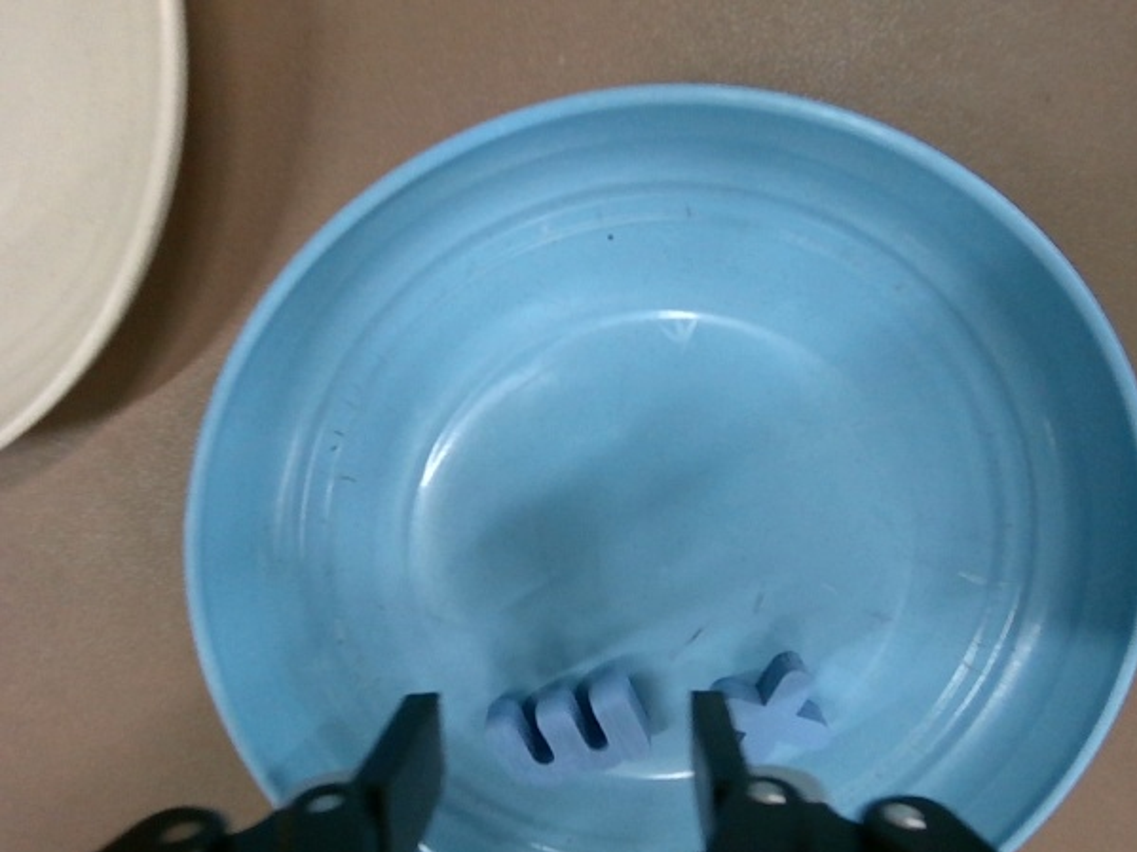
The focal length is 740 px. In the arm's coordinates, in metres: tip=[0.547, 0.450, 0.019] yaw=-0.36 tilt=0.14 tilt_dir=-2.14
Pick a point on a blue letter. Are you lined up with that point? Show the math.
Blue letter: pixel (579, 722)
Where the gripper would land: (566, 703)
Offset right in the picture ≈ 0.003 m
Offset up in the picture ≈ -0.006 m
Picture right, in the arm's axes = (cos(yaw), sin(yaw)) = (cos(-0.36), sin(-0.36)) = (0.936, -0.352)
Picture up, in the arm's axes = (-sin(yaw), cos(yaw)) = (0.352, 0.936)
Move = offset right · picture right + offset up · picture up = 0.003 · (0.936, -0.352) + (-0.006) · (0.352, 0.936) = (0.001, -0.007) m
New position = tip + move = (0.547, 0.450) + (0.001, -0.007) = (0.548, 0.443) m
Length of the move = √(0.001² + (-0.007)²) = 0.007 m
Lined up (within 0.02 m)? 0.007 < 0.02, so yes
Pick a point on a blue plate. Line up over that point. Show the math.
Blue plate: pixel (665, 342)
Where the gripper would land: (566, 703)
Offset right in the picture ≈ 0.023 m
Offset up in the picture ≈ 0.083 m
Picture right, in the arm's axes = (cos(yaw), sin(yaw)) = (cos(-0.36), sin(-0.36)) = (0.936, -0.352)
Picture up, in the arm's axes = (-sin(yaw), cos(yaw)) = (0.352, 0.936)
Move = offset right · picture right + offset up · picture up = 0.023 · (0.936, -0.352) + 0.083 · (0.352, 0.936) = (0.051, 0.070) m
New position = tip + move = (0.547, 0.450) + (0.051, 0.070) = (0.598, 0.520) m
Length of the move = √(0.051² + 0.070²) = 0.087 m
Lined up before the move (within 0.02 m)? 0.087 ≥ 0.02, so no
